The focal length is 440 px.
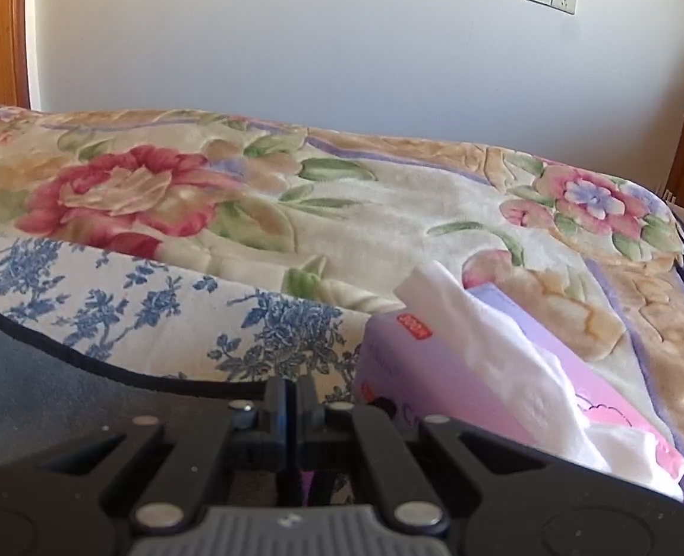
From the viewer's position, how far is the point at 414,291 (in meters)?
0.167

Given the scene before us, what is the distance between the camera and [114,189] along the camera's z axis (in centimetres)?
43.6

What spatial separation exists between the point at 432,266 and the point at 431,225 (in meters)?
0.272

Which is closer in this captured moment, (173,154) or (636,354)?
(636,354)

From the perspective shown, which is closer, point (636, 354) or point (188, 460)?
point (188, 460)

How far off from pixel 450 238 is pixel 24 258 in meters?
0.371

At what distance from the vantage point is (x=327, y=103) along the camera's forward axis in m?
1.258

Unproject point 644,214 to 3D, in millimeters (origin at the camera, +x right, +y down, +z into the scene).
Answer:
(437, -89, 517)

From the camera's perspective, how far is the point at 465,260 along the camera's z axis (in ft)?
1.250

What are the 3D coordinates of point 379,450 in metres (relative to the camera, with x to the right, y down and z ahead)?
(0.007, 0.031, 0.076)

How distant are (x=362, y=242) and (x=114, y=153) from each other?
36.6 centimetres

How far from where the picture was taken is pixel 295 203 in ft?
1.472

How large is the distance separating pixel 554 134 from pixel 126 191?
1.201m

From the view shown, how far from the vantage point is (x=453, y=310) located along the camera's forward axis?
0.153 m

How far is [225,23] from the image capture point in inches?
45.69

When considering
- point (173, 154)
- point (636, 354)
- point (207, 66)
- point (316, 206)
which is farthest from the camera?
point (207, 66)

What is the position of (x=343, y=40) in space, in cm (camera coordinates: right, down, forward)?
(2.1, -68.9, 114.9)

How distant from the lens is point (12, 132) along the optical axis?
1.832 feet

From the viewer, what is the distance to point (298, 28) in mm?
1149

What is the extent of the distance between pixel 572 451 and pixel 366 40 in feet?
4.139

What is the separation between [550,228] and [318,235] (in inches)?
11.11

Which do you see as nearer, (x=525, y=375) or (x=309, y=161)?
(x=525, y=375)

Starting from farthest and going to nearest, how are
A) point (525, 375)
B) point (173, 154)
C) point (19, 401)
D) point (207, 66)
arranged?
point (207, 66) > point (173, 154) > point (19, 401) > point (525, 375)
